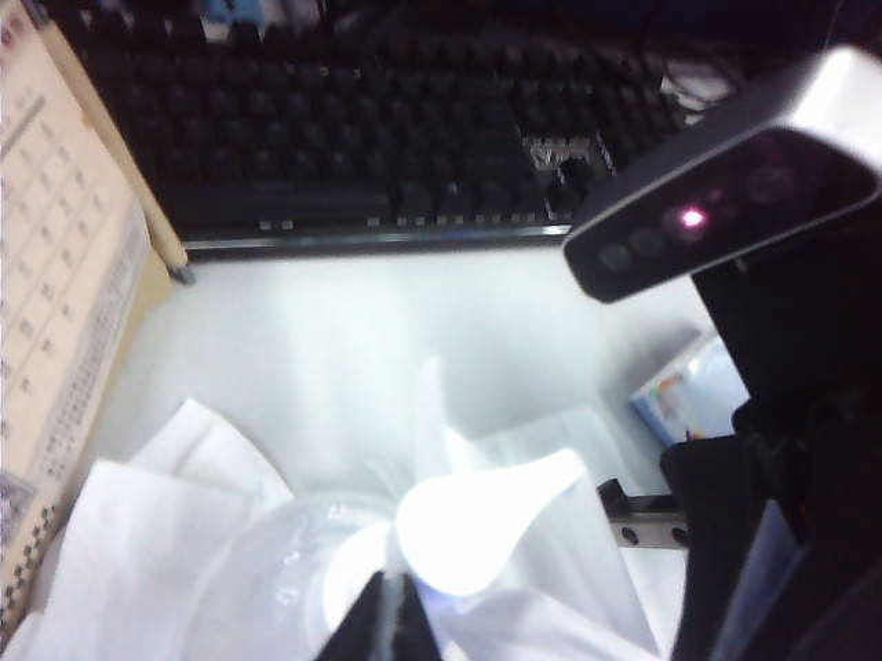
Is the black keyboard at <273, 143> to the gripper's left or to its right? In this image, the black keyboard at <273, 143> sits on the gripper's left.
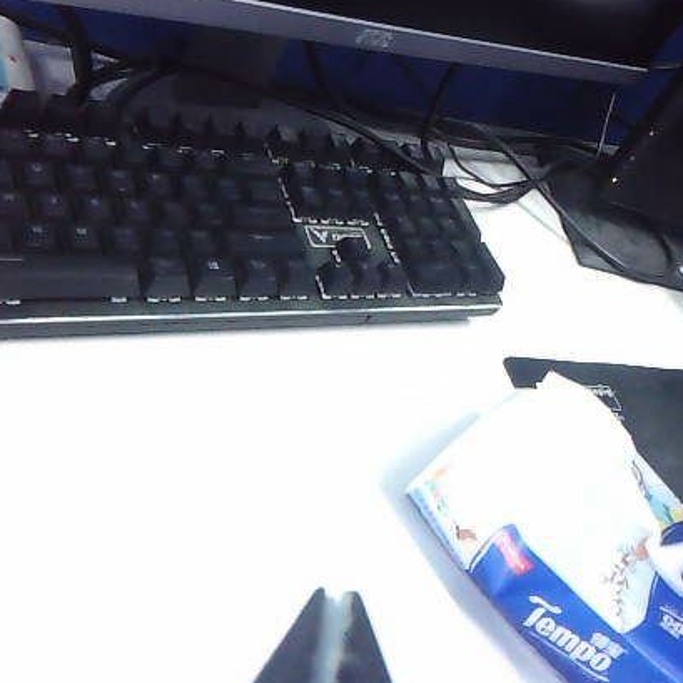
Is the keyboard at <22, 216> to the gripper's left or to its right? In this image, the keyboard at <22, 216> sits on the gripper's left.
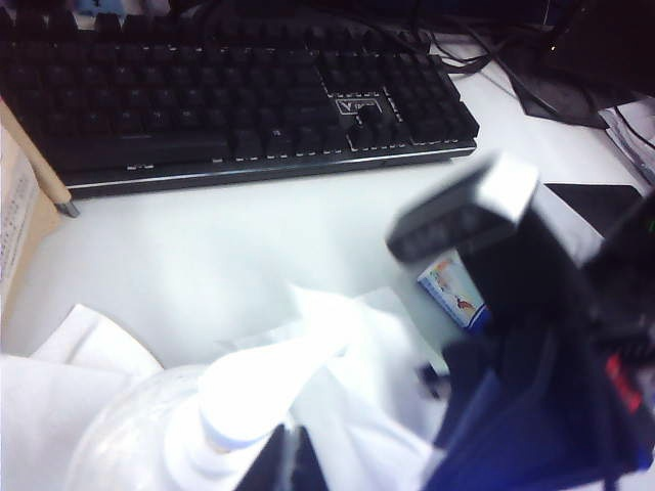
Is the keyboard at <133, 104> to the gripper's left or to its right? In this image, the keyboard at <133, 104> sits on the gripper's left.
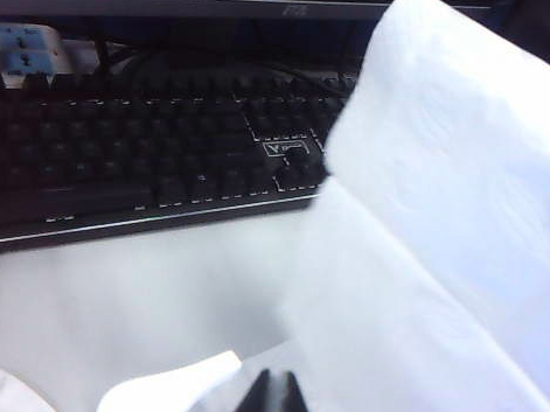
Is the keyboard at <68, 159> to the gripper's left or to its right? In this image, the keyboard at <68, 159> sits on the gripper's left.
